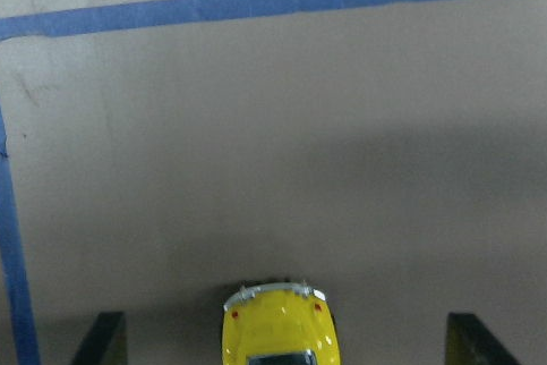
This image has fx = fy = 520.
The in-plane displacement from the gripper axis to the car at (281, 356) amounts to 0.003 meters right and 0.027 meters down.
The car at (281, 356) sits 0.041 meters from the gripper's fingertips.
